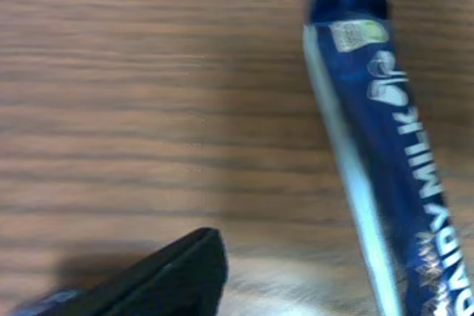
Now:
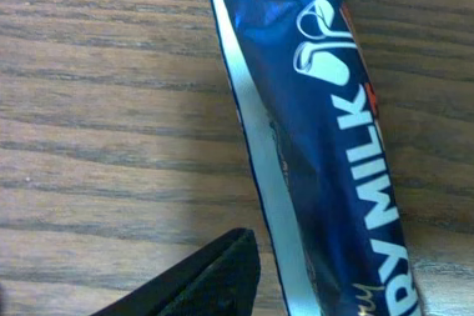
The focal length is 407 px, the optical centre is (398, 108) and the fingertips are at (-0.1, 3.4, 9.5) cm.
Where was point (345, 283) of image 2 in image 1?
[409, 234]
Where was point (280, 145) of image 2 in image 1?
[358, 147]
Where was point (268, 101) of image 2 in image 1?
[352, 118]
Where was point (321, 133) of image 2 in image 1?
[387, 137]
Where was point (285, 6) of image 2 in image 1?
[360, 57]
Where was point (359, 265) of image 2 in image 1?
[418, 222]
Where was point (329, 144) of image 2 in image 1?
[392, 144]
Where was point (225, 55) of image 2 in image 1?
[319, 90]
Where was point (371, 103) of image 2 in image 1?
[421, 117]
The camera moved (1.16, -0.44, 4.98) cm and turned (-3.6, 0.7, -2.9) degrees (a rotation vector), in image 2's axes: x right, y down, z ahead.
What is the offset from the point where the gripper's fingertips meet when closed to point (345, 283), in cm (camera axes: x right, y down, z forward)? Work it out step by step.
Same point in image 1: (409, 234)
Lens distortion: small
With the camera's turn undone = (409, 234) rotated by (3.6, -0.7, 2.9) degrees = (398, 207)
Parallax in y = 207 - 283 = -76 px
Pixels from centre = 207 - 108 = 99 px
Depth = (focal length * move down - pixels from centre * move ahead) / parallax = (407 * (-0.44) - 99 * 4.98) / (-76) = (-179.08 - 493.02) / (-76) = -672.1 / (-76) = 8.8 cm
Right of the camera = (x - centre x) * depth / focal length = (345 - 398) * 8.8 / 407 = -1.1 cm
Down from the camera = (y - centre y) * depth / focal length = (283 - 108) * 8.8 / 407 = 3.8 cm
From the fingertips = (right, down, depth) - fingertips = (-1.1, 3.8, 8.8) - (-0.1, 3.4, 9.5) = (-1.0, 0.4, -0.7) cm
Would the fingertips close on that exact spot? yes
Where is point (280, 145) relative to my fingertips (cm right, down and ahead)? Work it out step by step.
Same point in image 1: (358, 147)
Lens distortion: small
With the camera's turn undone = (358, 147) rotated by (3.6, -0.7, 2.9) degrees = (352, 119)
Parallax in x = 352 - 280 = 72 px
Pixels from centre = 352 - 398 = -46 px
Depth = (focal length * move right - pixels from centre * move ahead) / parallax = (407 * 1.16 - (-46) * 4.98) / 72 = (472.12 - (-229.08)) / 72 = 701.2 / 72 = 9.7 cm
Right of the camera = (x - centre x) * depth / focal length = (280 - 398) * 9.7 / 407 = -2.8 cm
Down from the camera = (y - centre y) * depth / focal length = (145 - 108) * 9.7 / 407 = 0.9 cm
From the fingertips = (right, down, depth) - fingertips = (-2.8, 0.9, 9.7) - (-0.1, 3.4, 9.5) = (-2.7, -2.5, 0.2) cm
Would the fingertips close on that exact spot? no
